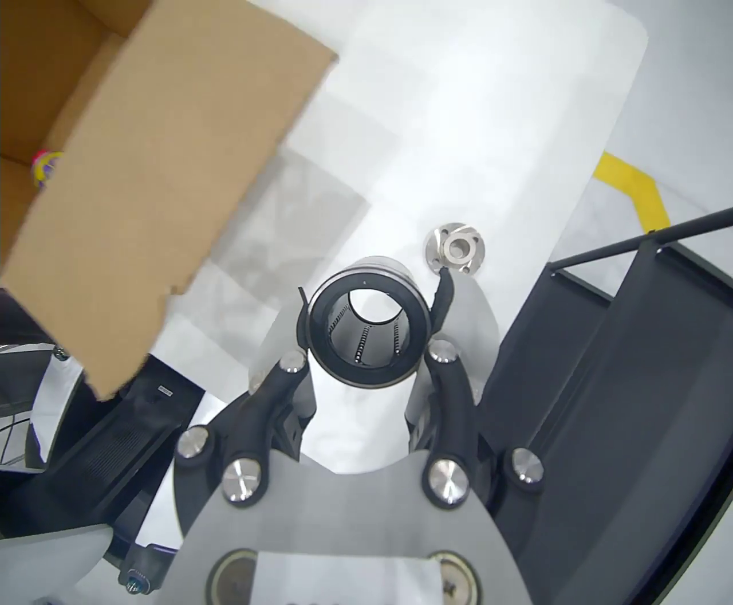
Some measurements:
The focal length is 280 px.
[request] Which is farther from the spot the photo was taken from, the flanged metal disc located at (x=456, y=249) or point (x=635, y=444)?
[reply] Point (x=635, y=444).
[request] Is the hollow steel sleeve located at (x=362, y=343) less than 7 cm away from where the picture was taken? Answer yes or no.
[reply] No.
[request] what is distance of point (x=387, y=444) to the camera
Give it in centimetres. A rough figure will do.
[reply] 29 cm.
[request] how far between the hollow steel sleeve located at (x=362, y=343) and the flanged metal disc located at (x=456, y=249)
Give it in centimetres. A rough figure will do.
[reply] 18 cm.
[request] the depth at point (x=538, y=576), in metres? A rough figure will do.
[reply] 0.44 m.
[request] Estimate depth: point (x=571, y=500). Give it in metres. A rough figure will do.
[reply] 0.45 m.
